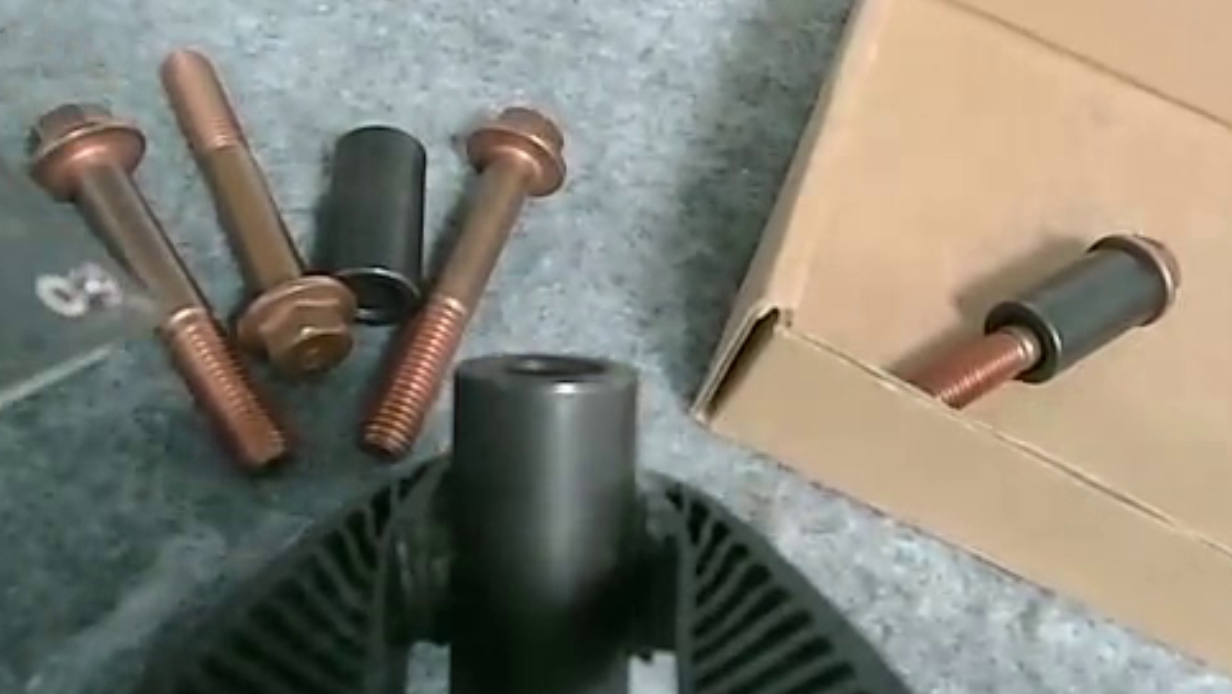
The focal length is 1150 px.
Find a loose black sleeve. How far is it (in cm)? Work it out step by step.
Location: (373, 213)
Opposite edges: (364, 322), (373, 126)
Size in the image = sqrt((373 - 364)**2 + (322 - 126)**2) = 196 px
Physical size ~ 3.7 cm
Depth = focal length * physical size / size in the image = 1150 * 3.7 / 196 = 21.7 cm
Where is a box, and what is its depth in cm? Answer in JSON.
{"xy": [830, 406], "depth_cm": 18.8}
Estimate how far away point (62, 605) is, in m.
0.168
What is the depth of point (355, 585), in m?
0.106
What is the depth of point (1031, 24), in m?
0.288
